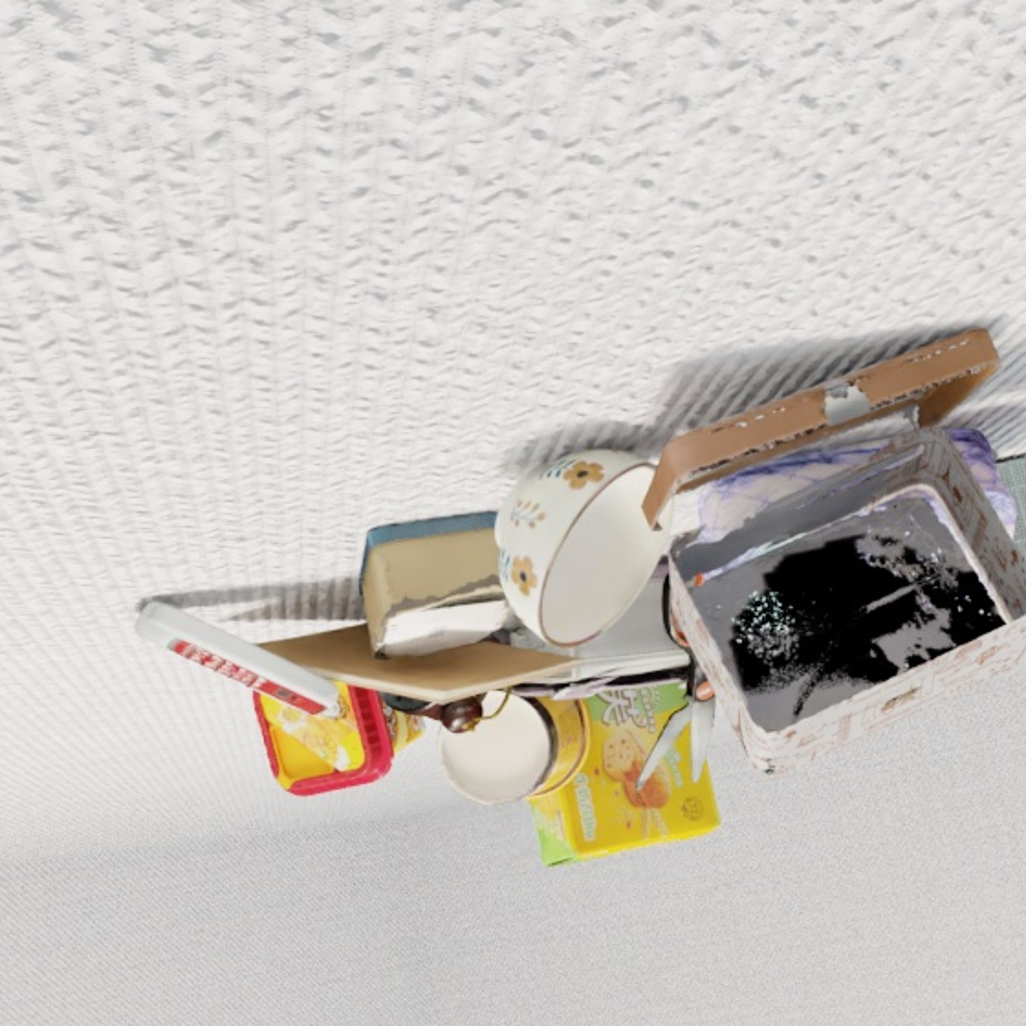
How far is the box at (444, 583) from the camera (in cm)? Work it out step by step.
Edge pixels: (361, 595), (498, 576)
Physical size ≈ 8.8 cm
Apparent size = √((498 − 361)² + (595 − 576)²) = 138 px
Focal length ≈ 1680 px
Depth = focal length × physical size / apparent size = 1680 × 8.8 / 138 = 107.1 cm
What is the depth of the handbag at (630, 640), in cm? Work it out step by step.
Edge pixels: (499, 631), (684, 631)
Physical size ≈ 14.5 cm
Apparent size = 684 − 499 = 185 px
Depth = focal length × physical size / apparent size = 1680 × 14.5 / 185 = 131.7 cm
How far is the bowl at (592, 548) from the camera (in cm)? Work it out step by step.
Edge pixels: (583, 450), (583, 643)
Physical size ≈ 10.6 cm
Apparent size = 643 − 450 = 193 px
Depth = focal length × physical size / apparent size = 1680 × 10.6 / 193 = 92.3 cm
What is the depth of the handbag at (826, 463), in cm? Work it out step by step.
Edge pixels: (695, 501), (1008, 491)
Physical size ≈ 19.7 cm
Apparent size = √((1008 − 695)² + (501 − 491)²) = 313 px
Depth = focal length × physical size / apparent size = 1680 × 19.7 / 313 = 105.7 cm
